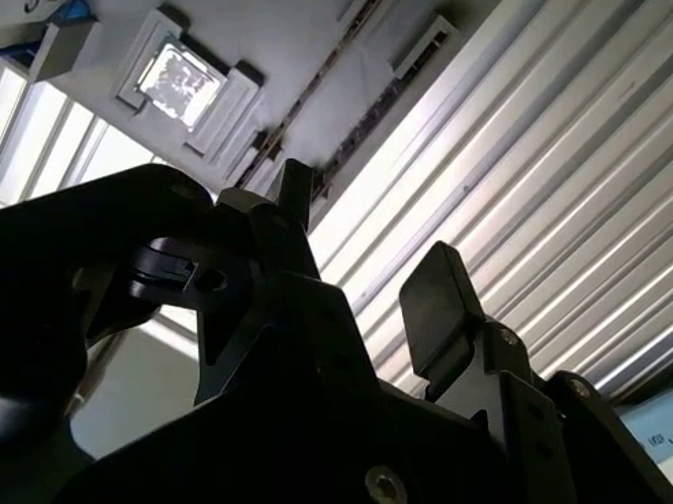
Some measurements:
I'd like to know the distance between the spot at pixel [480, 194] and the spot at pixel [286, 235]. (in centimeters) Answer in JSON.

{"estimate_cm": 23.5}

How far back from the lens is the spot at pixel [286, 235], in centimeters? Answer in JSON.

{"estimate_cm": 11.4}

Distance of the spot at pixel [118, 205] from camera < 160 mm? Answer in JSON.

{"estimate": true}

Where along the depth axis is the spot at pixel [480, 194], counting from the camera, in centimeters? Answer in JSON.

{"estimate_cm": 32.5}

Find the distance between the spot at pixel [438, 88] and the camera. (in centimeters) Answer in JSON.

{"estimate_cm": 29.6}

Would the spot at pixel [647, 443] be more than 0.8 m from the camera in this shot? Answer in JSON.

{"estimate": false}

